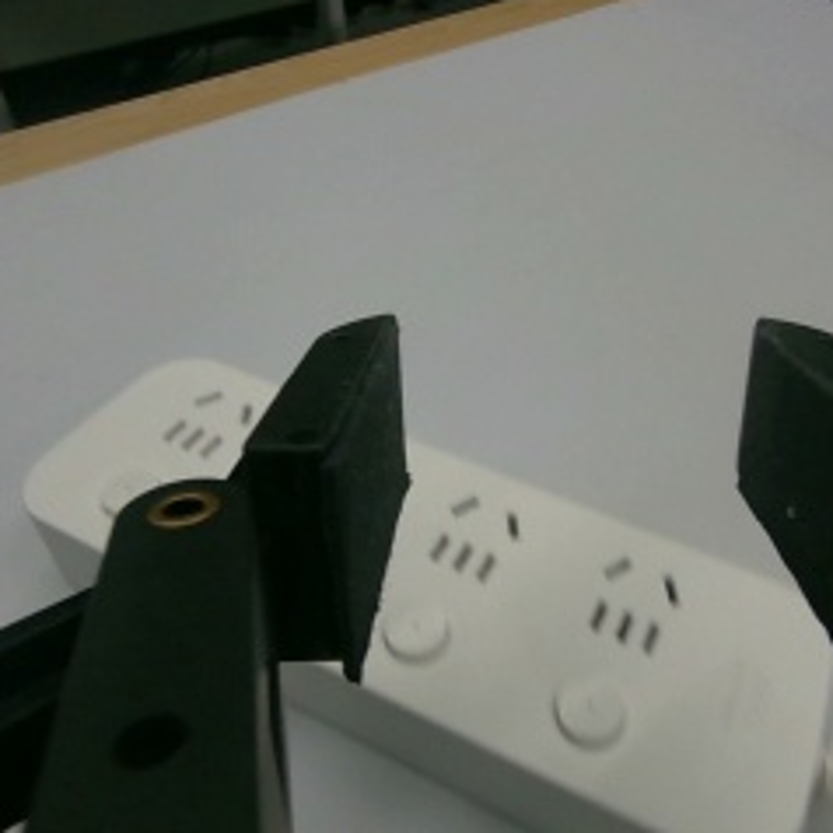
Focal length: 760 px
Question: I'm curious how wide the round button at (x=589, y=708) is. I need it in millimetres. Reply in plain English.
Answer: 14 millimeters

